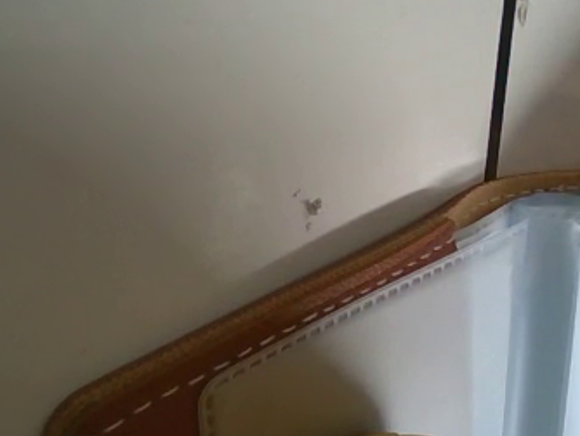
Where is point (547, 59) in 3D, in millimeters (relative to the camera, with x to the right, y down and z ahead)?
(44, -27, 113)

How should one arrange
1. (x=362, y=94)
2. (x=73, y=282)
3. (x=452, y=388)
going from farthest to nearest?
(x=452, y=388) > (x=362, y=94) > (x=73, y=282)

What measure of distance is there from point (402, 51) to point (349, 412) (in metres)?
0.05

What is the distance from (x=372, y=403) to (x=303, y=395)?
1.4 cm

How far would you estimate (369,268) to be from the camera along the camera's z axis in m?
0.09

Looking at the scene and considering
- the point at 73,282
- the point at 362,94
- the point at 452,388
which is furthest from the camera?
the point at 452,388

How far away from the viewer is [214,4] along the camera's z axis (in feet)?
0.21

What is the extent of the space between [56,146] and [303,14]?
0.096 ft

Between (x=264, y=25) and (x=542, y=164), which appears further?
(x=542, y=164)

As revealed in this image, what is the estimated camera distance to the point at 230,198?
0.07 metres

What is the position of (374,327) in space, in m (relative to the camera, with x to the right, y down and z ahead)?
(0.011, 0.014, 0.088)

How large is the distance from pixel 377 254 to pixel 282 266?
0.050ft

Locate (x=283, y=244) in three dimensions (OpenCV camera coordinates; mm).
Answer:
(-1, 3, 79)

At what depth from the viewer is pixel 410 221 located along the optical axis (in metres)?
0.10

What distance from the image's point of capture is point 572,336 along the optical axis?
0.10m

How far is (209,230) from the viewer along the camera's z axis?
7.1cm

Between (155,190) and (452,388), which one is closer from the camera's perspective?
(155,190)

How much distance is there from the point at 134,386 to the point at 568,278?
6.6 cm

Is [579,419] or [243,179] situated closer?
[243,179]

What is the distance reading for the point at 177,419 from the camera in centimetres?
7.1

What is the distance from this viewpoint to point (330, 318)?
82mm

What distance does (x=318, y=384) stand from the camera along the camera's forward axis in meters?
0.08
